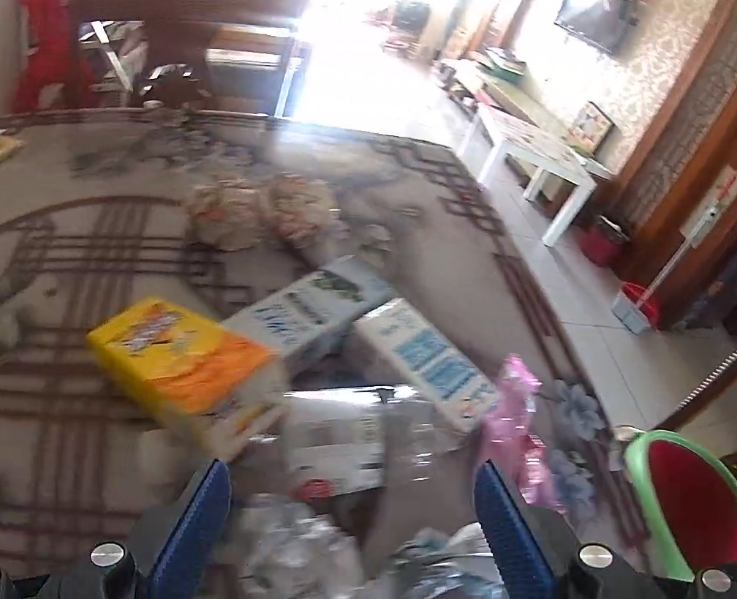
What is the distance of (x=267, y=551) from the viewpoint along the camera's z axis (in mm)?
184

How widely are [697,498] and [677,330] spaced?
2171mm

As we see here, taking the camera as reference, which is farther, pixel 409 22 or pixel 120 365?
pixel 409 22

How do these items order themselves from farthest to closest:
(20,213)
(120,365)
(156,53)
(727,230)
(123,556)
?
(727,230)
(156,53)
(20,213)
(120,365)
(123,556)

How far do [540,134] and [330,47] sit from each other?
2506 millimetres

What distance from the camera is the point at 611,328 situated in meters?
1.90

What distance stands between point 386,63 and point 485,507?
4423 millimetres

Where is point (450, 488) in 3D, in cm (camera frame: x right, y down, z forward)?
(5.8, 12.8, 28.6)

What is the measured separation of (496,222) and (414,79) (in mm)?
3718

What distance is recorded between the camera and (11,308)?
273 mm

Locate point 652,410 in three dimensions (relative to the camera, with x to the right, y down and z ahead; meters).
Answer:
(1.218, 0.433, 1.599)

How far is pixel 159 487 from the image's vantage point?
0.23 metres

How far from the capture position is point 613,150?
2395 millimetres

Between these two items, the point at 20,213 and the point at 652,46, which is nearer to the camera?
the point at 20,213

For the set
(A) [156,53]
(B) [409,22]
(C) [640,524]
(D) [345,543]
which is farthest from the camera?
(B) [409,22]

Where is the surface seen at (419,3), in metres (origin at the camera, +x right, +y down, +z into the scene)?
(0.559, -3.182, 4.031)

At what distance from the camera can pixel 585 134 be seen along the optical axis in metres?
2.60

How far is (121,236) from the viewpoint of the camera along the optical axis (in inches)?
14.18

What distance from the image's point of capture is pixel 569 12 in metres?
2.58

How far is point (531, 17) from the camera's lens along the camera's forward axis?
3077 millimetres

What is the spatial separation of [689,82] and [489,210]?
223.3cm

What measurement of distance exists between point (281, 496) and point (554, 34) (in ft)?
12.21
